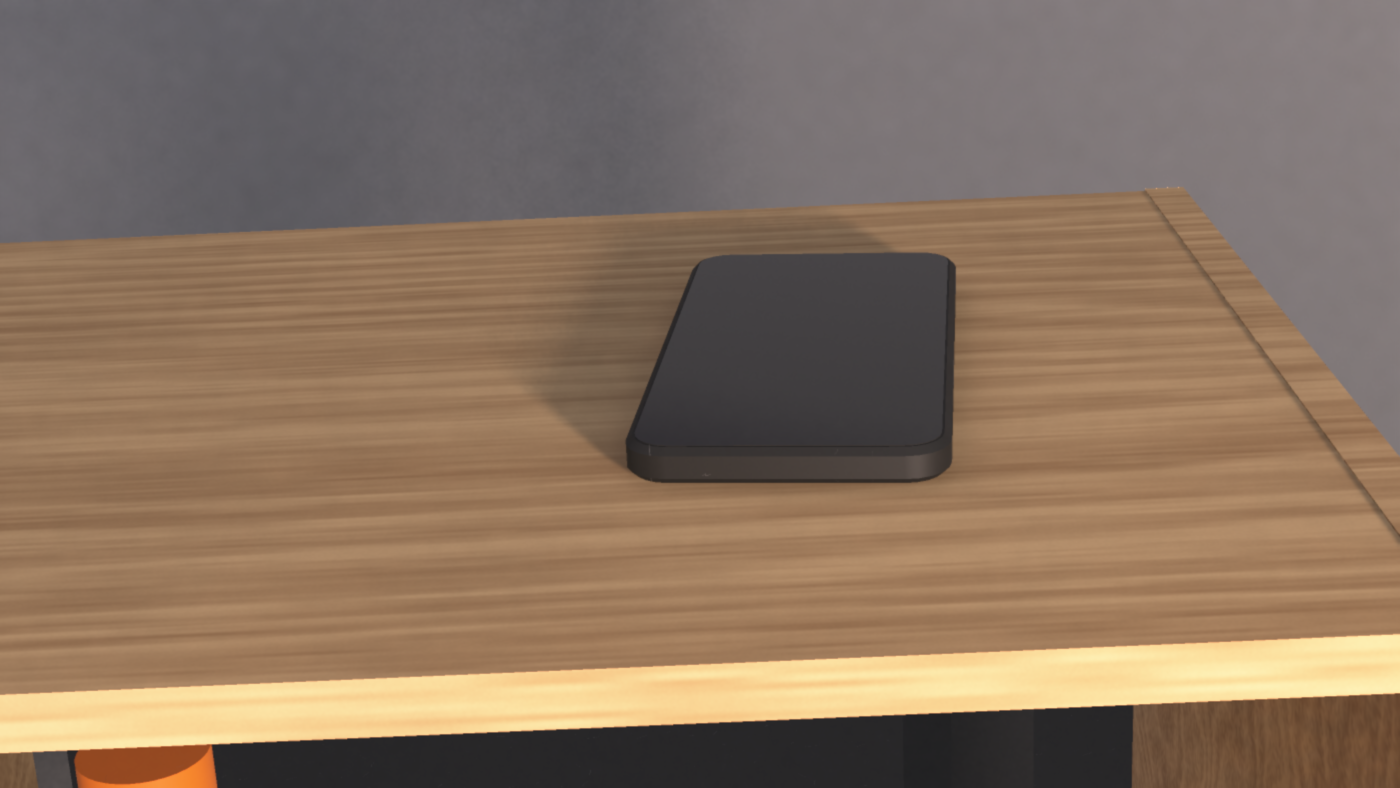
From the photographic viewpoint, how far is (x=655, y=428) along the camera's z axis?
1.557 ft

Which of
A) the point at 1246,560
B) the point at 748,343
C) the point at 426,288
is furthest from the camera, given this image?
the point at 426,288

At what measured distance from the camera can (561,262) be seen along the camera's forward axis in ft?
2.041

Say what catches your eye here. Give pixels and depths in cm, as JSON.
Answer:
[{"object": "phone", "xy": [803, 372], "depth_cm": 50.3}]

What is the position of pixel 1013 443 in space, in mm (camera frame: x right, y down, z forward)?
(67, 11, 480)

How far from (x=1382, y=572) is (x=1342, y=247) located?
2679 millimetres

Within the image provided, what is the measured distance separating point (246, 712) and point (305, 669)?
0.012 meters

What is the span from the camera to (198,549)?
446 mm

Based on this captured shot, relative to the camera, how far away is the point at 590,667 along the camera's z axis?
0.390 metres

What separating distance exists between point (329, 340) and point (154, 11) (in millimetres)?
3681

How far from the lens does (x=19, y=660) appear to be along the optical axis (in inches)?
15.87

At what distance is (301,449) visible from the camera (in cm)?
49.6

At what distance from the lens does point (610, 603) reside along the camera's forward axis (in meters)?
0.414

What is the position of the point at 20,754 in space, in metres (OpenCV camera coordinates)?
(-0.215, 0.114, 0.714)

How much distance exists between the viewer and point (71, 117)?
428.7 centimetres

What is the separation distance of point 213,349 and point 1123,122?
265.3 centimetres

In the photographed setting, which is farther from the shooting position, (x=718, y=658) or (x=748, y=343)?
(x=748, y=343)
